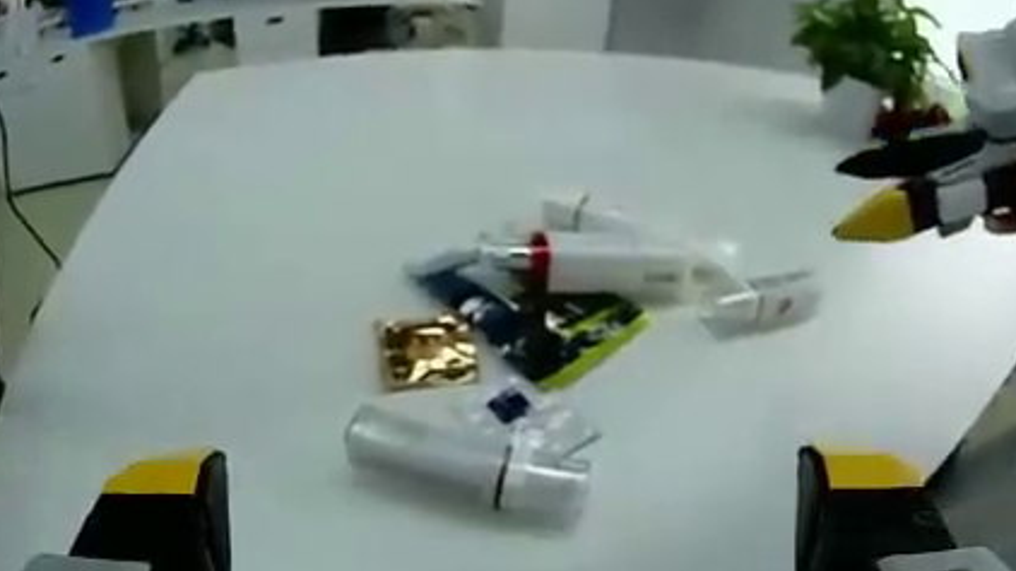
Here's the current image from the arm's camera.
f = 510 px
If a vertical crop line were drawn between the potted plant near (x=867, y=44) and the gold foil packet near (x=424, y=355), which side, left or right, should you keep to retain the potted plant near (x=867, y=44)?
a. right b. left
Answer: a. right
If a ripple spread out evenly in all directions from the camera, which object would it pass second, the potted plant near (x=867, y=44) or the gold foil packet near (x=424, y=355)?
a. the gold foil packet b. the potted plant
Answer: b. the potted plant
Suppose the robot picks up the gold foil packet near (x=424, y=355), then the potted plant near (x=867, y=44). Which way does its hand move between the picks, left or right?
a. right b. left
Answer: a. right
